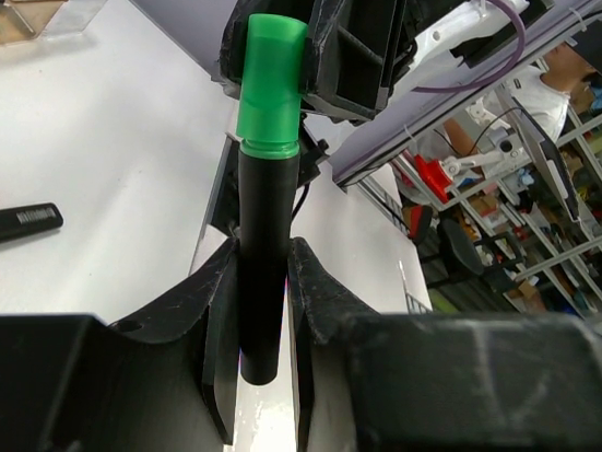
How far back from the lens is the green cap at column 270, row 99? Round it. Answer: 11 cm.
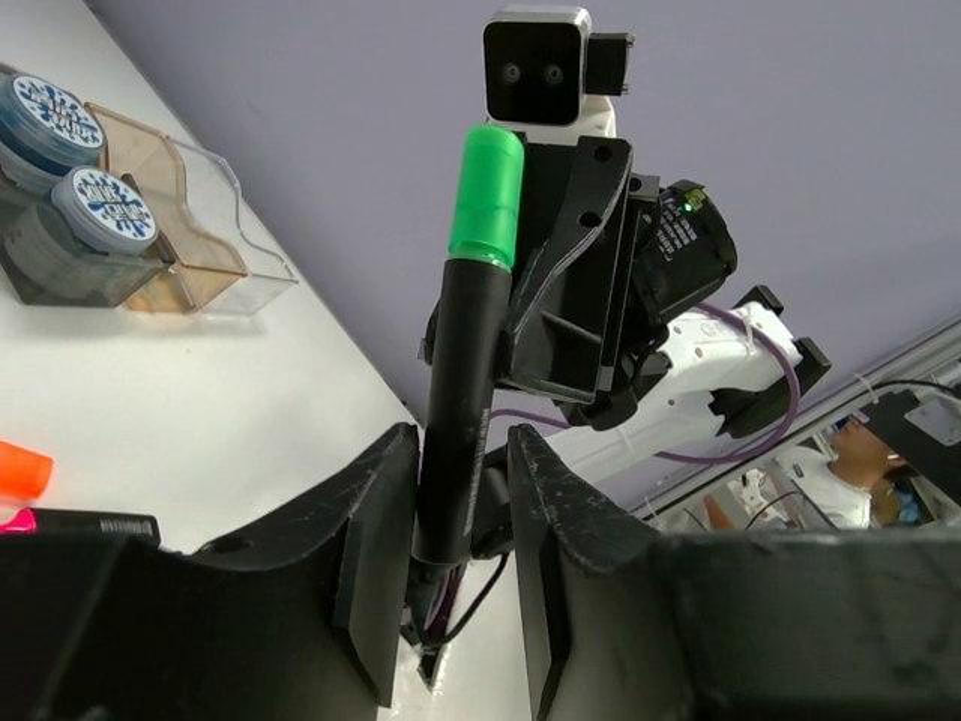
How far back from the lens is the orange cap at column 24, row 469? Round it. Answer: 31 cm.
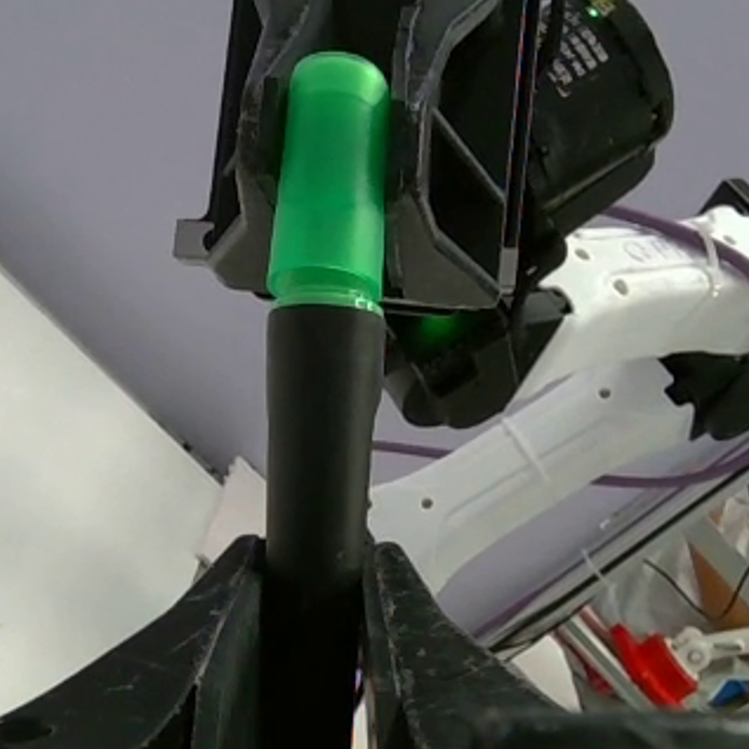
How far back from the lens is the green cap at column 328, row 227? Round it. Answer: 12 cm.
